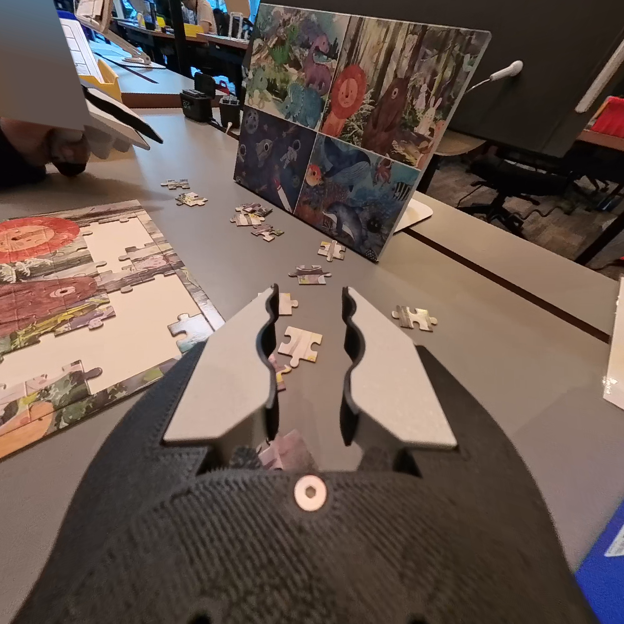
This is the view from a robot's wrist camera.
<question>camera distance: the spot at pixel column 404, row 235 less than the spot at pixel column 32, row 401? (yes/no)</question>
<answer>no</answer>
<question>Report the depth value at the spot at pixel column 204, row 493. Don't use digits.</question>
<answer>fifty millimetres</answer>
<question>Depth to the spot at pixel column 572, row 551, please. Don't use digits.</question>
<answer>one hundred fifty-seven millimetres</answer>
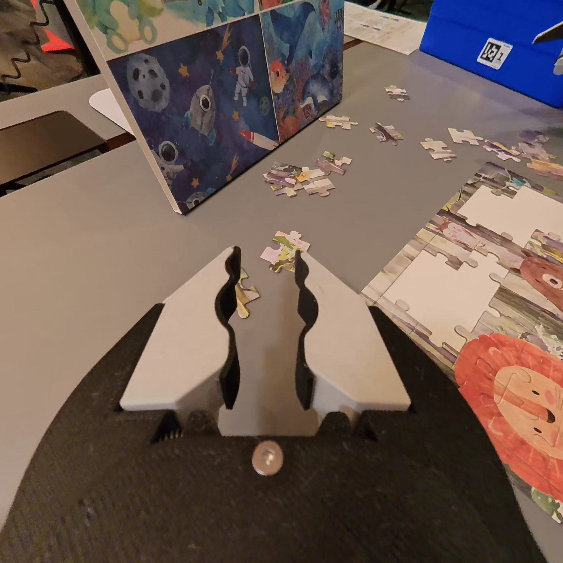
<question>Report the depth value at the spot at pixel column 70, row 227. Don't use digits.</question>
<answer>two hundred eighteen millimetres</answer>
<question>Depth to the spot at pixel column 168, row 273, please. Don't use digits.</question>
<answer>two hundred three millimetres</answer>
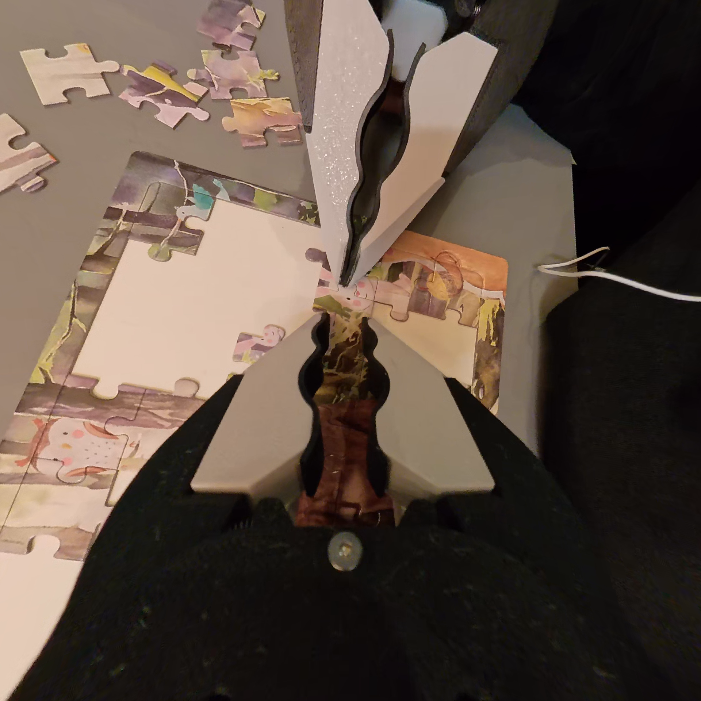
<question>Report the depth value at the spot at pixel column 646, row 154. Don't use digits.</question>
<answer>two hundred two millimetres</answer>
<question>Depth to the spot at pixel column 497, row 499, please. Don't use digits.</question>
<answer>sixty-two millimetres</answer>
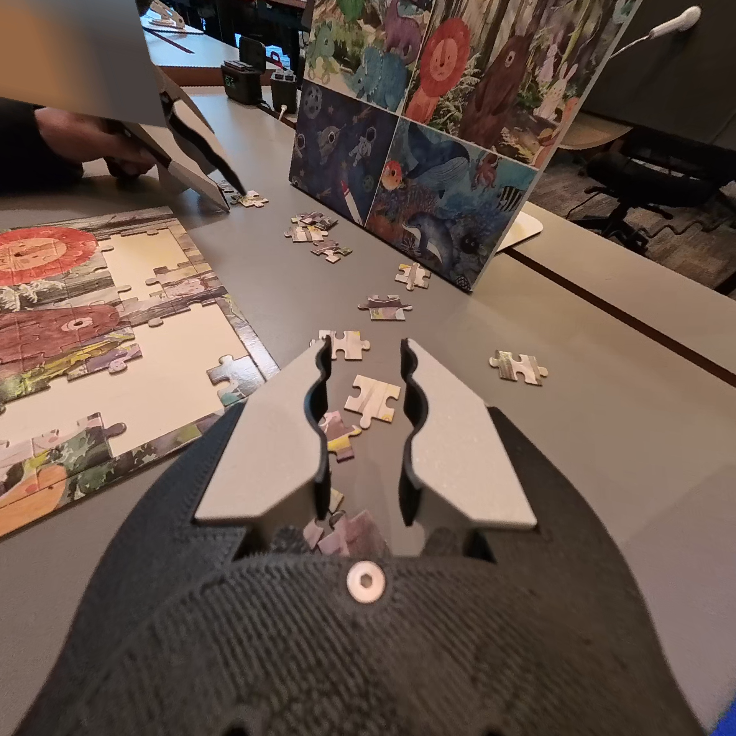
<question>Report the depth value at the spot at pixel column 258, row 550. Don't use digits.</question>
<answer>sixty-five millimetres</answer>
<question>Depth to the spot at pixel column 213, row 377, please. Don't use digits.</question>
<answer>two hundred fourteen millimetres</answer>
